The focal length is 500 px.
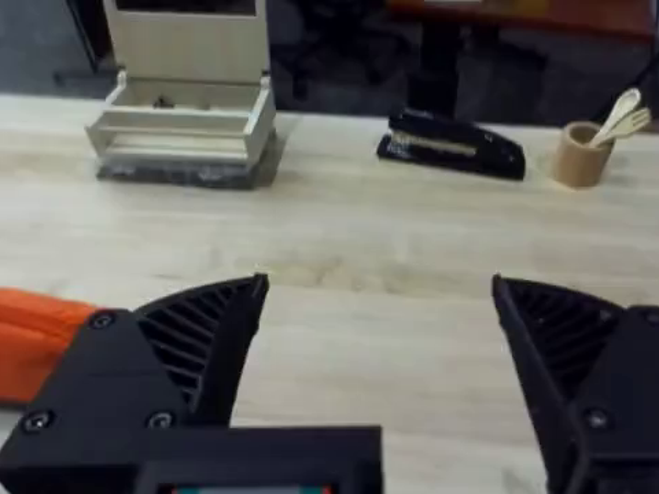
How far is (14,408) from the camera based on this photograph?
431 millimetres

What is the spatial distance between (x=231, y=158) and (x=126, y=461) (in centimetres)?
49.9

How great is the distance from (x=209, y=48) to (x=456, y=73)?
1080 mm

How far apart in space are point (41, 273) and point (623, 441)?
0.554 meters

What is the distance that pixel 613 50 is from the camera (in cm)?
268.0

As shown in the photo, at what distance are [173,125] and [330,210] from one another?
0.669 feet

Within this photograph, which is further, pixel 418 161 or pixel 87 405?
pixel 418 161

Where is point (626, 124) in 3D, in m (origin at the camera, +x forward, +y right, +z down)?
(0.519, 0.324, -0.134)

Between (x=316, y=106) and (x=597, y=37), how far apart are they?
4.820 feet

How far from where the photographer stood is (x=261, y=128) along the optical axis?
594mm

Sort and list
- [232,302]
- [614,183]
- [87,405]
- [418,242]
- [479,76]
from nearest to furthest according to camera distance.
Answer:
[87,405] → [232,302] → [418,242] → [614,183] → [479,76]

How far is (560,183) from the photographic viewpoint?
23.21 inches

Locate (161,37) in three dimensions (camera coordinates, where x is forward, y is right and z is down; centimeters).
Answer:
(60.4, -19.6, -24.6)

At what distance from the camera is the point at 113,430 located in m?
0.110

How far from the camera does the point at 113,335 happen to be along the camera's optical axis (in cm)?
13.9

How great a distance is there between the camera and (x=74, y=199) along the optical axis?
610 mm

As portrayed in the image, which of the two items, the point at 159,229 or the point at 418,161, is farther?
the point at 418,161

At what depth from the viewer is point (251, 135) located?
557 mm

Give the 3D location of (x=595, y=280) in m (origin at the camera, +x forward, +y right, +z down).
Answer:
(0.483, 0.267, 0.034)

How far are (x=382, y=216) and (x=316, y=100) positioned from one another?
2.039 m

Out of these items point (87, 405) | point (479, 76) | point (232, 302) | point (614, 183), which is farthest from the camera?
point (479, 76)

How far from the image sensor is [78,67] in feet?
8.668

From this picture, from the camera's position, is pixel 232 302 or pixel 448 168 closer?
pixel 232 302
